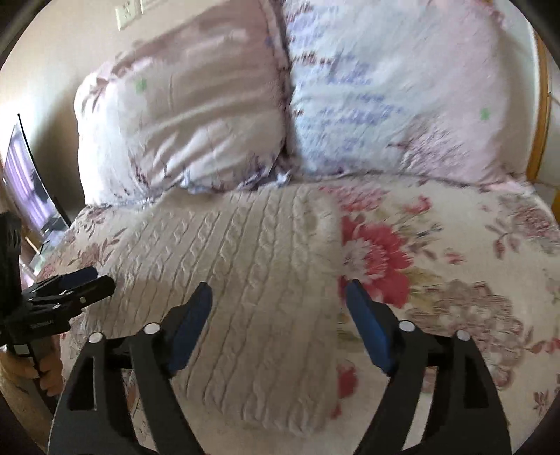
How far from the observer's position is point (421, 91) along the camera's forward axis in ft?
0.637

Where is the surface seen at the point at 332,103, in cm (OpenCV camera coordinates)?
(7.2, -16.7, 25.1)

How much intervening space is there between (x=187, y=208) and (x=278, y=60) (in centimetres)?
25.2

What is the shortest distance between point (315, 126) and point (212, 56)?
18.4 cm

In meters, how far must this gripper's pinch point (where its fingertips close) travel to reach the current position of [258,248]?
0.056

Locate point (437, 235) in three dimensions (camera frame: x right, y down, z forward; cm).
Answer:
(18.7, 1.0, 20.6)

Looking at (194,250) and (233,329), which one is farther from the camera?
(194,250)

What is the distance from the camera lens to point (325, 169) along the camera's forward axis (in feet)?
1.020

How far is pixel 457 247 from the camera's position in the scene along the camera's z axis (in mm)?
187

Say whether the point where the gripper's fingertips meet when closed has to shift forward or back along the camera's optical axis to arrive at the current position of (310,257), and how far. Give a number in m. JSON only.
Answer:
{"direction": "forward", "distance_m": 0.037}

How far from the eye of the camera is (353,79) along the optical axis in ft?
0.726

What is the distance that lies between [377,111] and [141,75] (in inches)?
13.83

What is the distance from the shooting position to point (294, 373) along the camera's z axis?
0.102 meters

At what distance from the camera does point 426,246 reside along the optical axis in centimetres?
19.9

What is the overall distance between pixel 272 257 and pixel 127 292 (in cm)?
13.7

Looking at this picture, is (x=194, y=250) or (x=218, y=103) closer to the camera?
(x=194, y=250)

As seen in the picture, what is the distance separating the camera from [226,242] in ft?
0.602

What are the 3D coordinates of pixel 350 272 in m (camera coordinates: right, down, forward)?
(0.067, 0.042, 0.194)

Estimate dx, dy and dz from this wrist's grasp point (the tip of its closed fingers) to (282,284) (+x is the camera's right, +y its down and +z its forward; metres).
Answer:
(0.002, 0.004, 0.022)

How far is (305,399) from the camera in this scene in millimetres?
89

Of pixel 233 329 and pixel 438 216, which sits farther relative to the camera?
pixel 438 216

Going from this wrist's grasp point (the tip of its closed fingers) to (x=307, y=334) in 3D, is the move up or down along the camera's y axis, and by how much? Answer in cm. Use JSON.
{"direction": "down", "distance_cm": 2.9}

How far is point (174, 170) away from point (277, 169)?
0.542 feet

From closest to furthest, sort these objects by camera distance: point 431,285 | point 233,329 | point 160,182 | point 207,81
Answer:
1. point 233,329
2. point 431,285
3. point 207,81
4. point 160,182

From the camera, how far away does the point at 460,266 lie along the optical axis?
16.9 cm

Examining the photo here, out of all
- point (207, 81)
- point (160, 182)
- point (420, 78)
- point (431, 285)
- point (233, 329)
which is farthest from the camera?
point (160, 182)

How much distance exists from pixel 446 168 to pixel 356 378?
0.312m
